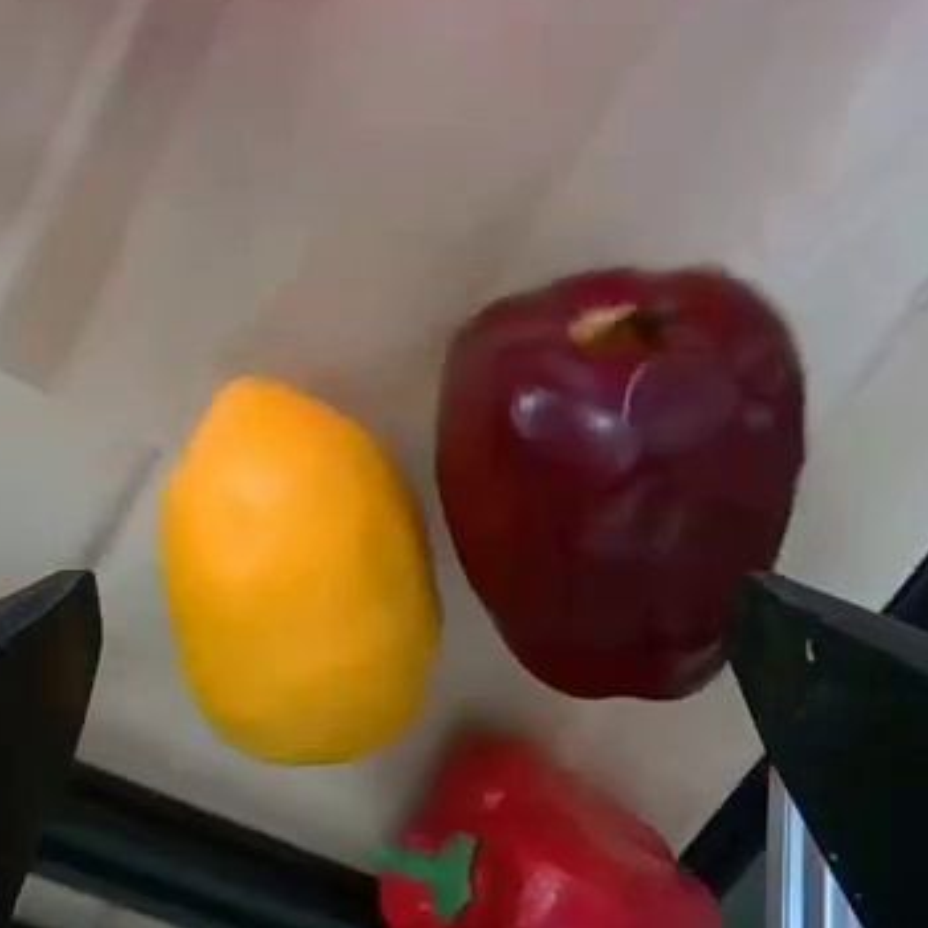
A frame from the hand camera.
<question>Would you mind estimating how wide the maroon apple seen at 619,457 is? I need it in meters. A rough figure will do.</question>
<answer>0.06 m wide.</answer>
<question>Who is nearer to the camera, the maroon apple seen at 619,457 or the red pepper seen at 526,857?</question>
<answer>The nearer one is the maroon apple.</answer>
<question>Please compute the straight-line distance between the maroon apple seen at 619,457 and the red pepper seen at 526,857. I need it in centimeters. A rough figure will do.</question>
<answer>Estimated: 10 cm.</answer>
